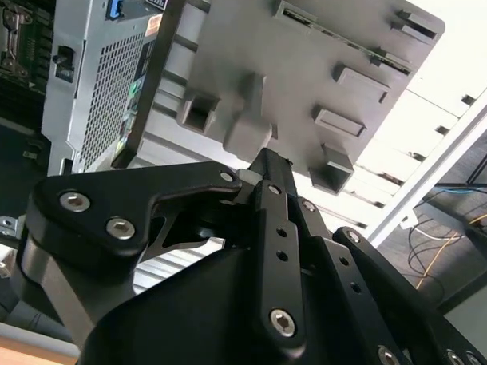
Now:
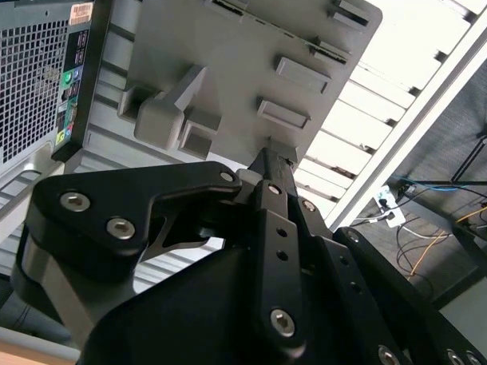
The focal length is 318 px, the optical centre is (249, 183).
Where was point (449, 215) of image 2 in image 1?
[462, 216]
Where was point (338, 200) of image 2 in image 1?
[383, 205]
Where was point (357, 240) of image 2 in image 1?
on the gripper
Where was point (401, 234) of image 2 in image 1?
[413, 236]
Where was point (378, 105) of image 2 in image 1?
[432, 113]
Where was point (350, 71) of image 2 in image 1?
[408, 81]
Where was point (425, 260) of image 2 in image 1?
[438, 262]
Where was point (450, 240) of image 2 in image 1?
[463, 241]
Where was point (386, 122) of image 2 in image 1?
[437, 130]
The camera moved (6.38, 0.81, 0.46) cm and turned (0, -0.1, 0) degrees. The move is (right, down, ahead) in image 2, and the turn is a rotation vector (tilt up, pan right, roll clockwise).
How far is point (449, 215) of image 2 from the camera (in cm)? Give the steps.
In image 1: (462, 216)
Lens distortion: small
Corrected for the turn = (462, 216) rotated by (0, 0.1, 0) degrees = (463, 216)
Disparity in x = 463 - 449 = 14 px
Pixels from centre = 463 - 249 = 214 px
Depth = (focal length * move right - pixels from centre * move ahead) / disparity = (318 * 6.38 - 214 * 0.46) / 14 = (2028.84 - 98.44) / 14 = 1930.4 / 14 = 137.9 cm
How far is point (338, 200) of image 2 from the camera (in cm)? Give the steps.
In image 1: (383, 205)
Lens distortion: small
Corrected for the turn = (383, 205) rotated by (0, 0.1, 0) degrees = (384, 205)
Disparity in x = 384 - 338 = 46 px
Pixels from centre = 384 - 249 = 135 px
Depth = (focal length * move right - pixels from centre * move ahead) / disparity = (318 * 6.38 - 135 * 0.46) / 46 = (2028.84 - 62.1) / 46 = 1966.74 / 46 = 42.8 cm
